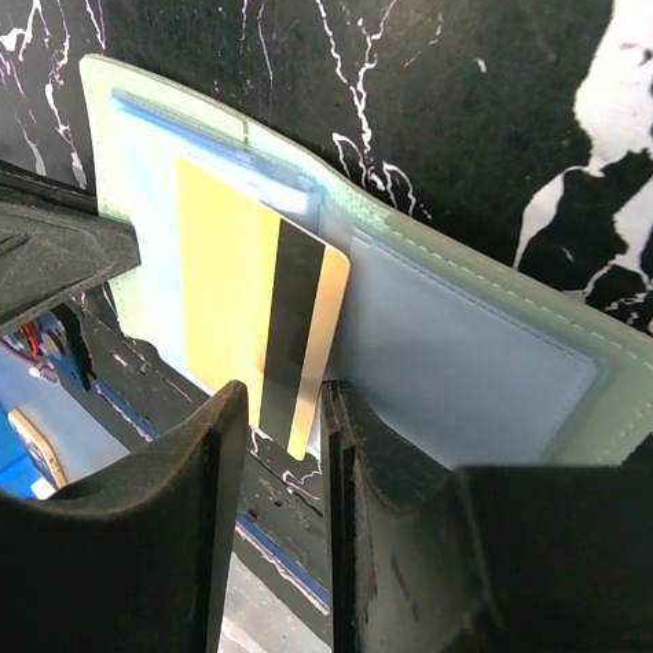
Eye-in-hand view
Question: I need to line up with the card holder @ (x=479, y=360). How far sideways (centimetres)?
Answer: 4.2 to the right

